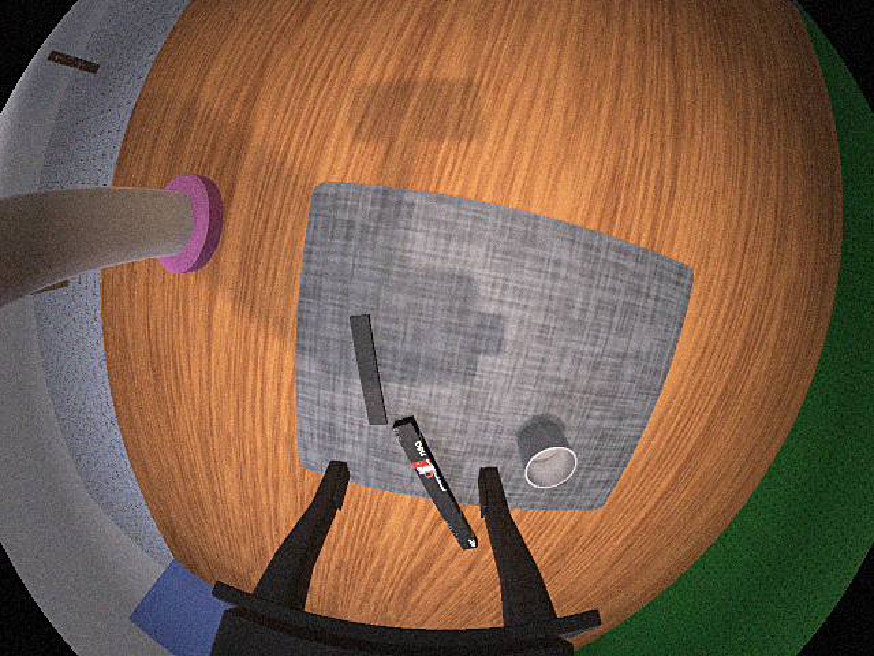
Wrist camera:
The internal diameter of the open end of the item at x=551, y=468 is 0.037 m.
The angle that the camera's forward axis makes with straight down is 14°.
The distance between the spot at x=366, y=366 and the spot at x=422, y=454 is 0.081 m.
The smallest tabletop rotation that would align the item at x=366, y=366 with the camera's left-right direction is 84°.
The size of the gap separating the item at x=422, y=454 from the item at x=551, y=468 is 0.068 m.
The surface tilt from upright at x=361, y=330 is 90°.
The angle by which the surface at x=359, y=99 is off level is 0°.
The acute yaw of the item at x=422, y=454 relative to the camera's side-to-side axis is 69°.
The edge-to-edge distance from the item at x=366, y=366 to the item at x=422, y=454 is 0.006 m.
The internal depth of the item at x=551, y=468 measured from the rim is 0.030 m.
